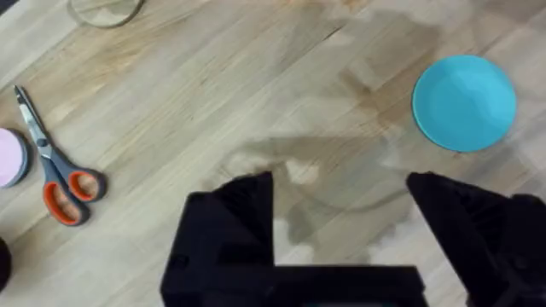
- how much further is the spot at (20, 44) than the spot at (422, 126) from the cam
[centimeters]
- Around 6.4 centimetres.
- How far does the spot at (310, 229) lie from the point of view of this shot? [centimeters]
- Around 38.0 centimetres.
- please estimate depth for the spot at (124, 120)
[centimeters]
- Around 41.1 centimetres.
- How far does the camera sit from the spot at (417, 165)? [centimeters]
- Around 37.3 centimetres.
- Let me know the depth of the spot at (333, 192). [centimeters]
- Around 38.0 centimetres.
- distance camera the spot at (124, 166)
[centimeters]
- Around 40.7 centimetres.
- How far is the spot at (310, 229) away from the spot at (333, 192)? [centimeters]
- Around 5.4 centimetres.
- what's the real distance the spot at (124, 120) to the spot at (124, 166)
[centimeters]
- Around 6.1 centimetres.
